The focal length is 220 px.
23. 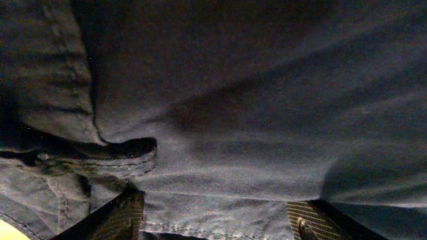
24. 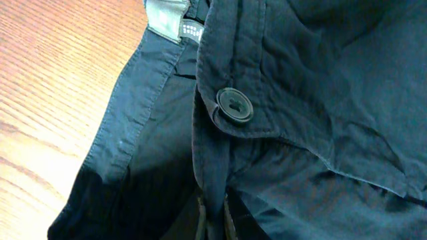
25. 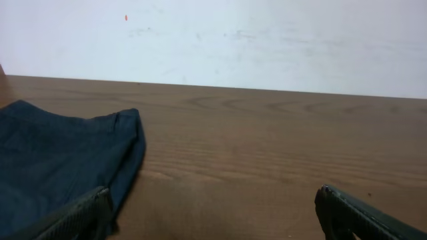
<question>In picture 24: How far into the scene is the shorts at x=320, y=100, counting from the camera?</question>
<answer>Approximately 17.5 cm.</answer>
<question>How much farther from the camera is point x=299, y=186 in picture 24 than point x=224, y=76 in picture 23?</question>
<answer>12.0 cm.</answer>
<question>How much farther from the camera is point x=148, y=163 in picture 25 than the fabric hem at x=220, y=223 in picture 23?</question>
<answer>22.7 cm.</answer>
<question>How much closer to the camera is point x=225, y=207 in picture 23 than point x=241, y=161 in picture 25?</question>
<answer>25.4 cm.</answer>
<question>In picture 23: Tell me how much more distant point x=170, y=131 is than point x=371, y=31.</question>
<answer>Approximately 2.2 cm.</answer>
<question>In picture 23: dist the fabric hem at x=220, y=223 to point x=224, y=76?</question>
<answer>Approximately 8.5 cm.</answer>
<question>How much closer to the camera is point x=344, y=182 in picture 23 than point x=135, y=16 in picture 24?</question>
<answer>10.2 cm.</answer>
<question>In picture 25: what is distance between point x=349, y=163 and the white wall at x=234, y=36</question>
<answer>Approximately 37.9 cm.</answer>
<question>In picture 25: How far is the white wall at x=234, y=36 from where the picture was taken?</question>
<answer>Approximately 54.0 cm.</answer>
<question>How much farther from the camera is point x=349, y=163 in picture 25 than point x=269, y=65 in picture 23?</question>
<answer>31.7 cm.</answer>
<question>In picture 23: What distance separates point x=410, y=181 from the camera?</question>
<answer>Approximately 7.6 cm.</answer>
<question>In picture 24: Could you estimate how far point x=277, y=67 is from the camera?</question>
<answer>Approximately 17.0 cm.</answer>
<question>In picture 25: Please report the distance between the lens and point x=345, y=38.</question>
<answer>Approximately 55.2 cm.</answer>
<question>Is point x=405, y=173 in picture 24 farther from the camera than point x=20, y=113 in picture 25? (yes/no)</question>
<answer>No.</answer>
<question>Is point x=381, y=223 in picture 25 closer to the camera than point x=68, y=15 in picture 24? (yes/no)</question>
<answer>Yes.</answer>
